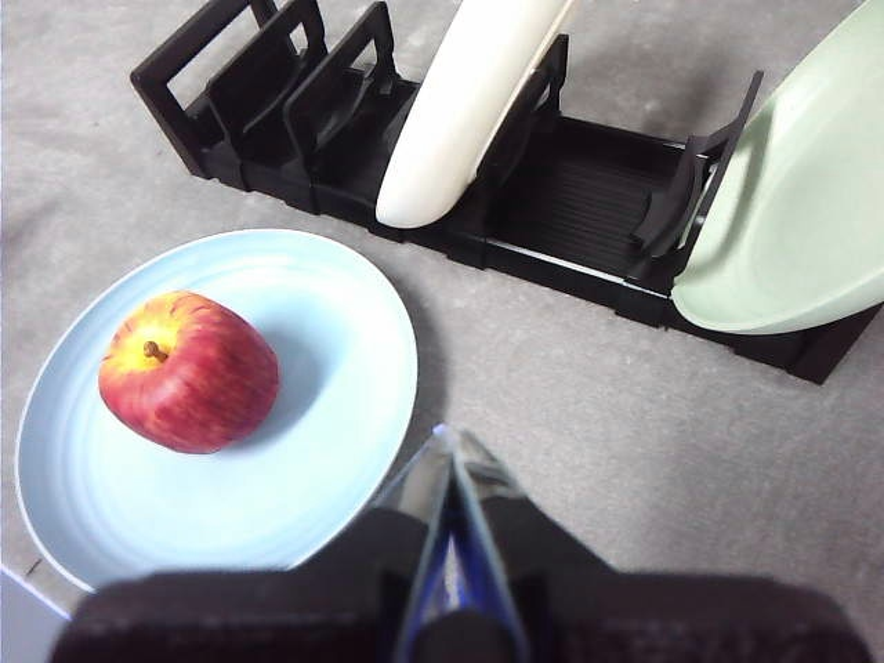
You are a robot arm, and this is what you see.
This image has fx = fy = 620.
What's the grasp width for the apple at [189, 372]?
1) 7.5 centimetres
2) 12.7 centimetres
1
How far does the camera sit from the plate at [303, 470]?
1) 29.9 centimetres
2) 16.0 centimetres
1
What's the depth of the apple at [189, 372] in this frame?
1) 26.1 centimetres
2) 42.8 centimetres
1
